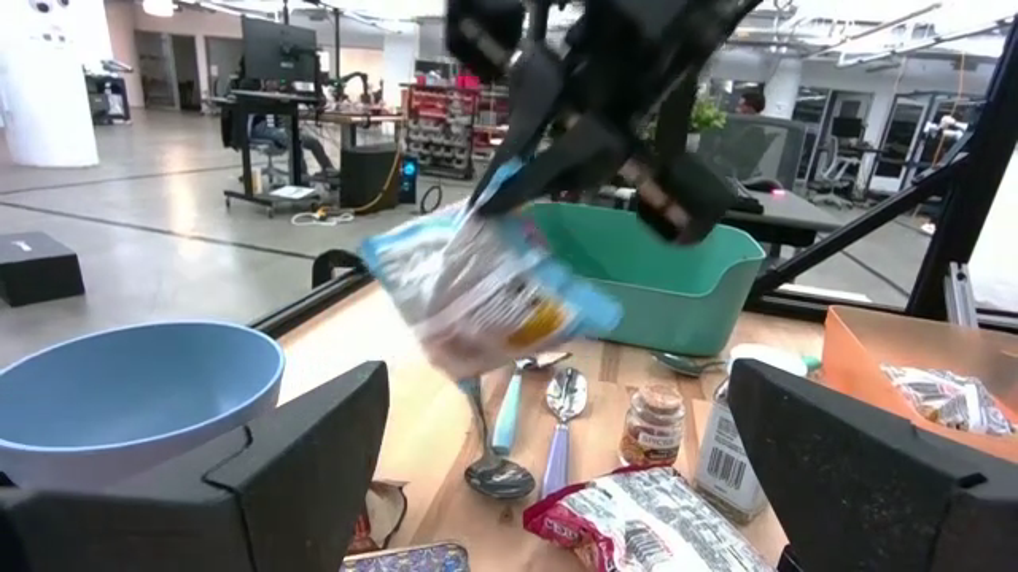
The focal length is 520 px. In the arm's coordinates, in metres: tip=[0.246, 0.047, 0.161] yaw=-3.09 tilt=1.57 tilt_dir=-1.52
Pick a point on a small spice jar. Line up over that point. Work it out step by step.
Small spice jar: at (652, 431)
Spot straight below the gripper: below the image
Gap right in the image ≈ 0.100 m
Gap up in the image ≈ 0.208 m
Image right, in the arm's axes = (cos(yaw), sin(yaw)) = (cos(-3.09), sin(-3.09)) = (-0.999, -0.052)
Image up, in the arm's axes = (-sin(yaw), cos(yaw)) = (0.052, -0.999)
Move = gap right · image right + gap up · image up = 0.100 · (-0.999, -0.052) + 0.208 · (0.052, -0.999) = (-0.089, -0.213) m
Target = tip + move = (0.246, 0.047) + (-0.089, -0.213) = (0.157, -0.166) m
Length of the move = √((-0.089)² + (-0.213)²) = 0.231 m
Lined up before moving (within 0.02 m)? 0.231 ≥ 0.02, so no
